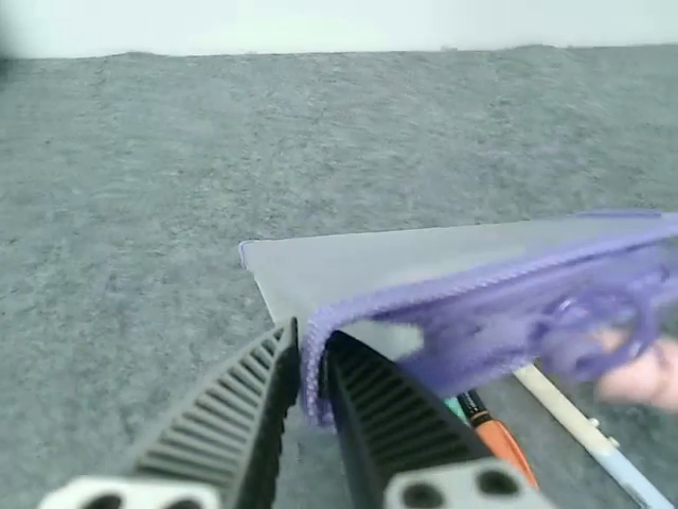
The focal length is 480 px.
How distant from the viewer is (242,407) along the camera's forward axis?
0.09m

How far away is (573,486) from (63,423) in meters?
0.26

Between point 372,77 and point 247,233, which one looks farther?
point 372,77

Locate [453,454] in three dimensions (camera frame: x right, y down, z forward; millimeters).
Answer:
(20, 34, 81)

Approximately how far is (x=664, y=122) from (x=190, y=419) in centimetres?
51.9

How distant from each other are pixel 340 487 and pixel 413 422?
172mm

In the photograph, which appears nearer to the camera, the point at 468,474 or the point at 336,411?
the point at 468,474

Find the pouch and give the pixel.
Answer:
(445, 287)

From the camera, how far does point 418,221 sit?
354 millimetres

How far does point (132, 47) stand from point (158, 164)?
15.8cm

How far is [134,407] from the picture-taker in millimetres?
254

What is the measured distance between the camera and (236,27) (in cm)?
45.4

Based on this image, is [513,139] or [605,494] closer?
[605,494]

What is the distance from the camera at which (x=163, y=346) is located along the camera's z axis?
27.7 cm

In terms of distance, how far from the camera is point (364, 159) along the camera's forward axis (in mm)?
392

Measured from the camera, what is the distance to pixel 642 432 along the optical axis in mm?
266

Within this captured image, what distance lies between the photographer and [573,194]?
1.254 feet

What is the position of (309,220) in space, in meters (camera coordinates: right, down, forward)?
(-0.020, -0.025, 0.346)
